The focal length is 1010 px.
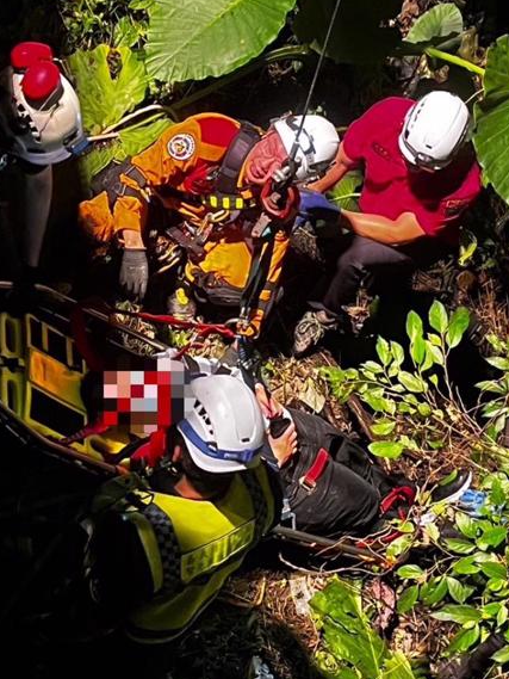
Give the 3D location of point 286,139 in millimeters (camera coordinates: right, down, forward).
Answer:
(88, -550, 2757)

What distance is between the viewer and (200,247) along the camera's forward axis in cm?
311

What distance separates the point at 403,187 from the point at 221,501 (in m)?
1.38

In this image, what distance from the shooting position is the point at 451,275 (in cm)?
411

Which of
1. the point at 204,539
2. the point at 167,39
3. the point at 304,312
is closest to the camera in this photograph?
the point at 204,539

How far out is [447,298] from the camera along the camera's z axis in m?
4.09

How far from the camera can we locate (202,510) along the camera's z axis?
227cm

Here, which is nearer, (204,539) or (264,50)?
(204,539)

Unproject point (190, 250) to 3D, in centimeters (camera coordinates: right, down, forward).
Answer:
(-20, -28, 313)

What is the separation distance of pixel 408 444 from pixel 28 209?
1.16 metres

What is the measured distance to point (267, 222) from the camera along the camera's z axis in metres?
2.82

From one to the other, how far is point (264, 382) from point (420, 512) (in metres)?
0.91

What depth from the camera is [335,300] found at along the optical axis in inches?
139

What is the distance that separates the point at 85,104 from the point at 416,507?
1.71 meters

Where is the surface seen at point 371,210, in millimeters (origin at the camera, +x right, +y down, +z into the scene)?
(387, -427, 3348)

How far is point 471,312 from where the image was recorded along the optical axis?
13.5 feet

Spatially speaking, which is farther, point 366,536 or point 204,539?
point 366,536

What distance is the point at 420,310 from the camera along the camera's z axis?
4.03 metres

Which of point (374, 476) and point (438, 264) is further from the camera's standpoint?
point (438, 264)

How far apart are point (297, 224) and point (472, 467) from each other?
87 centimetres

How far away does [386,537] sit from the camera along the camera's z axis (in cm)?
328

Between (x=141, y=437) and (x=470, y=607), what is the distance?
876 millimetres

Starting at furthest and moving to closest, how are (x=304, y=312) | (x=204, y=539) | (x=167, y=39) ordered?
(x=304, y=312), (x=167, y=39), (x=204, y=539)
